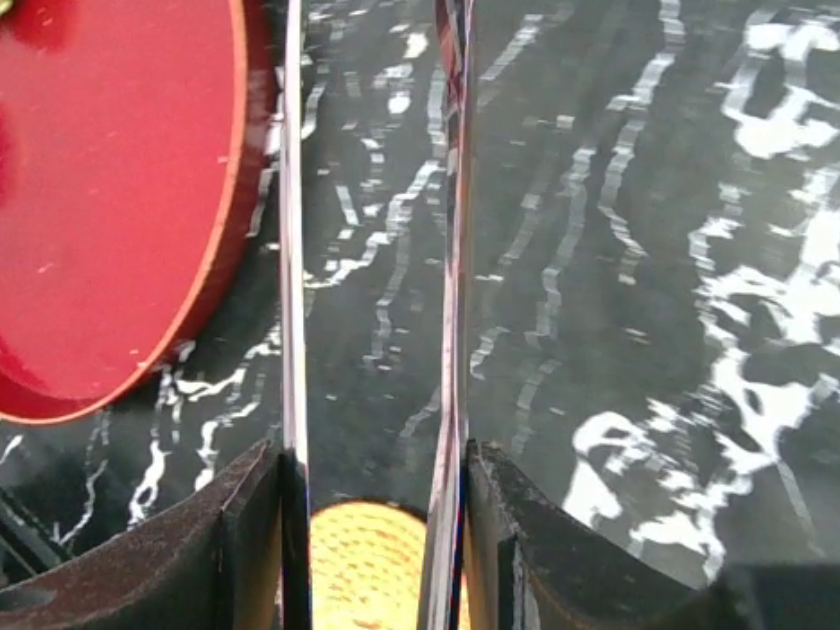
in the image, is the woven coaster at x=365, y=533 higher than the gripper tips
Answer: No.
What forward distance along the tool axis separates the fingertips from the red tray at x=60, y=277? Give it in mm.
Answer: 218 millimetres along the approach axis.
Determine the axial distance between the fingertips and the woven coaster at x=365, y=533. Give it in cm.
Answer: 7 centimetres more.
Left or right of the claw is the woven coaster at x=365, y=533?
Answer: The answer is left.
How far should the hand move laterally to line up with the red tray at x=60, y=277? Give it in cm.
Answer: Estimate: 17 centimetres left.
